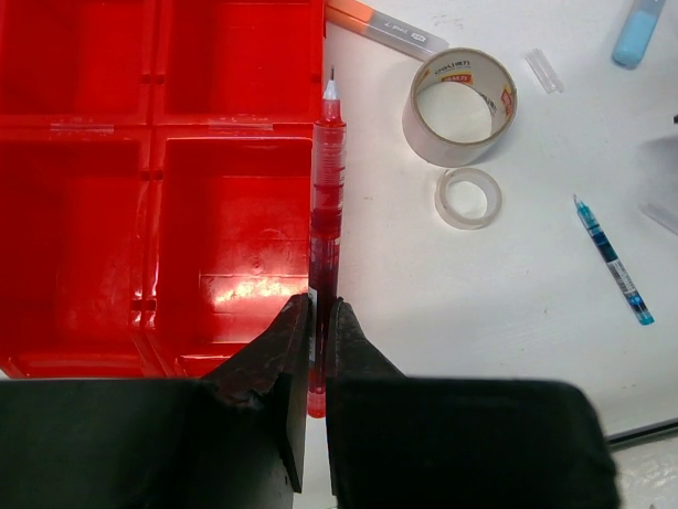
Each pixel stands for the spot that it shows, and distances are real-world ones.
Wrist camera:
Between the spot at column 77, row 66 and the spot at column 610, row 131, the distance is 48 cm.
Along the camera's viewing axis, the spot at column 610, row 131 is 38 cm out.
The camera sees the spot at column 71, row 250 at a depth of 36 cm.
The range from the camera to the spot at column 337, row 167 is 12 cm.
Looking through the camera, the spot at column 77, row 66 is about 38 cm away.
